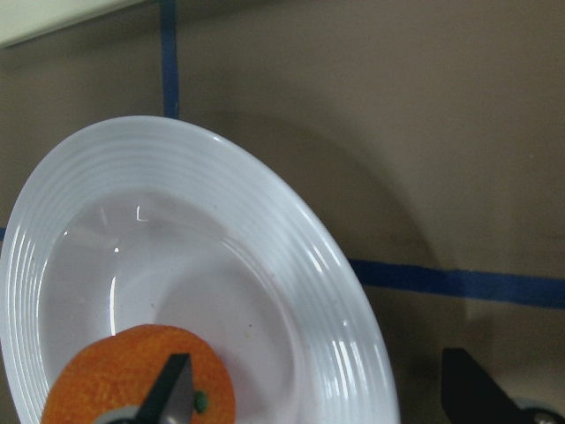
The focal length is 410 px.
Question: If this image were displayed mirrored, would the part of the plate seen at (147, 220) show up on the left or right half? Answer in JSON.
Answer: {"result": "right"}

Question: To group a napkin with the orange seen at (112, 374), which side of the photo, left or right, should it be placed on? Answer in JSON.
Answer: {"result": "left"}

